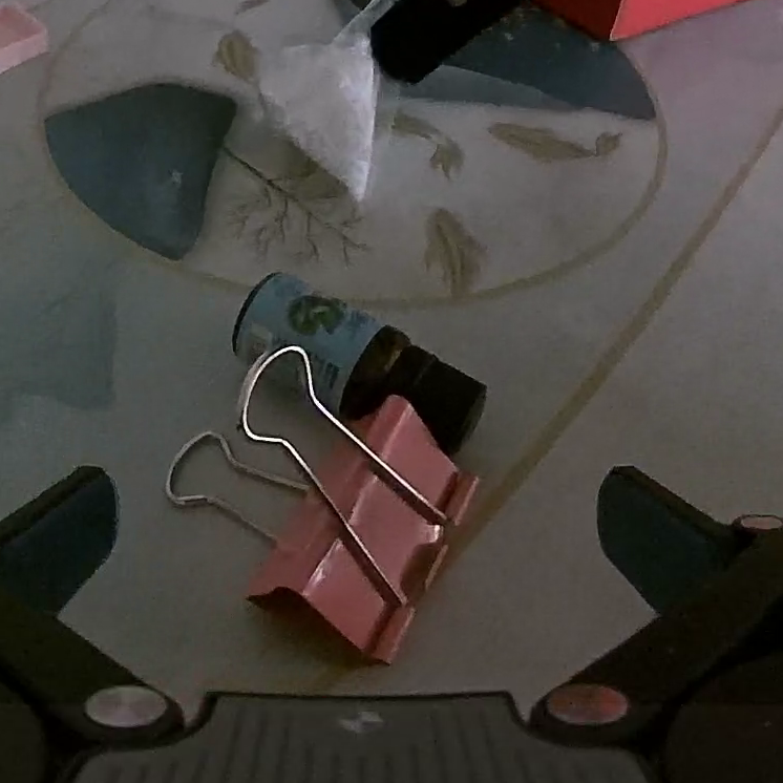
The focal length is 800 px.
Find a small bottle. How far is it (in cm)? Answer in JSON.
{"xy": [363, 362], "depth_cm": 19.2}
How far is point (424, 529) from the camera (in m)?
0.181
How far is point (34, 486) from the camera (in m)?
0.183
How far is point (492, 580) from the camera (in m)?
0.181
